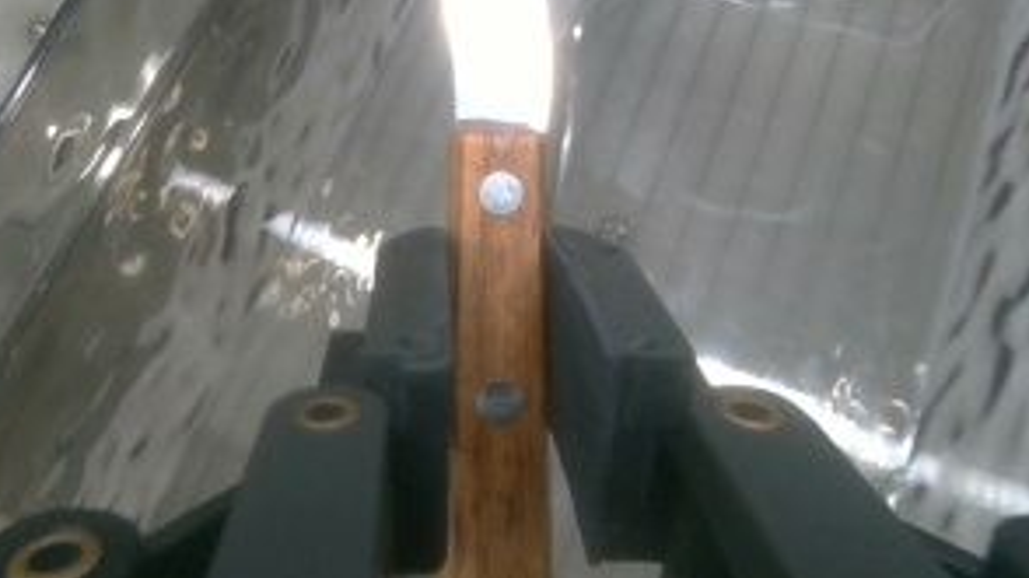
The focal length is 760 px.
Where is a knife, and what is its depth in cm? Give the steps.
Location: (495, 1)
Edges: (451, 237), (539, 238)
Span in the image = sqrt((539 - 451)^2 + (238 - 237)^2) = 88 px
Real span ≈ 1.0 cm
Depth = focal length * real span / span in the image = 760 * 1.0 / 88 = 8.6 cm
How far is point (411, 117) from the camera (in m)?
0.203
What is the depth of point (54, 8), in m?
0.230
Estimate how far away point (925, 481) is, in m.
0.152
